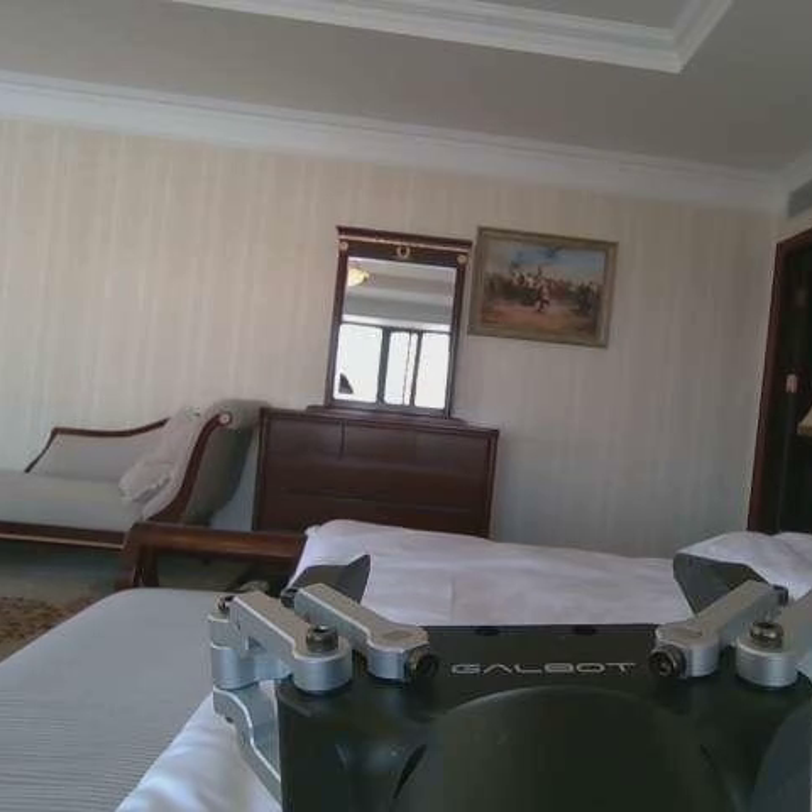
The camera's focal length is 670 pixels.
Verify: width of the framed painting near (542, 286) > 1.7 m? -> No.
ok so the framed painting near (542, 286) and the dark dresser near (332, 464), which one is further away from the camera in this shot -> The framed painting.
